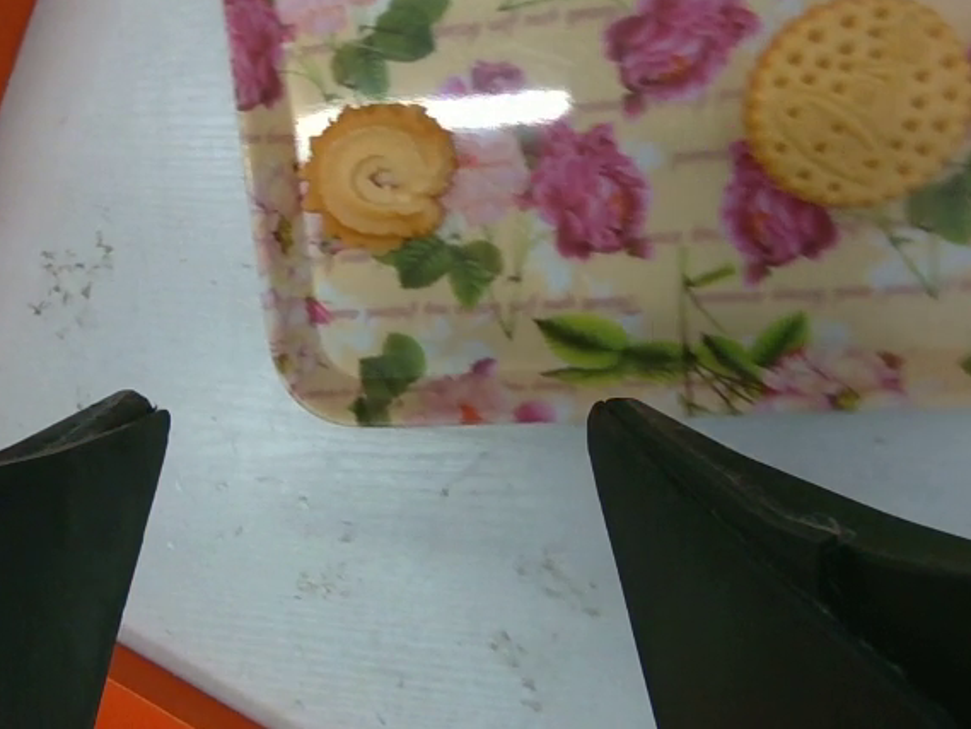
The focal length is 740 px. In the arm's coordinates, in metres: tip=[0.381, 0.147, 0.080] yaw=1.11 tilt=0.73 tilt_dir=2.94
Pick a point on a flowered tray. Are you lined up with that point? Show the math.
Flowered tray: pixel (622, 272)
Going straight down, the gripper lands at: (429, 343)
Error right in the picture ~ 0.051 m
Error up in the picture ~ 0.022 m
Picture right, in the arm's axes = (cos(yaw), sin(yaw)) = (cos(1.11), sin(1.11)) = (0.445, 0.896)
Picture up, in the arm's axes = (-sin(yaw), cos(yaw)) = (-0.896, 0.445)
Move = error right * picture right + error up * picture up = 0.051 * (0.445, 0.896) + 0.022 * (-0.896, 0.445) = (0.003, 0.055) m
New position = tip + move = (0.381, 0.147) + (0.003, 0.055) = (0.384, 0.202) m
Distance to move = sqrt(0.003**2 + 0.055**2) = 0.055 m
Lined up (within 0.02 m)? 0.055 >= 0.02, so no
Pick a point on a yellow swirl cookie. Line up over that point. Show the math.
Yellow swirl cookie: pixel (381, 156)
Going straight down, the gripper lands at: (429, 343)
Error right in the picture ~ -0.012 m
Error up in the picture ~ 0.052 m
Picture right, in the arm's axes = (cos(yaw), sin(yaw)) = (cos(1.11), sin(1.11)) = (0.445, 0.896)
Picture up, in the arm's axes = (-sin(yaw), cos(yaw)) = (-0.896, 0.445)
Move = error right * picture right + error up * picture up = -0.012 * (0.445, 0.896) + 0.052 * (-0.896, 0.445) = (-0.052, 0.012) m
New position = tip + move = (0.381, 0.147) + (-0.052, 0.012) = (0.329, 0.159) m
Distance to move = sqrt((-0.052)**2 + 0.012**2) = 0.053 m
Lined up already (within 0.02 m)? 0.053 >= 0.02, so no
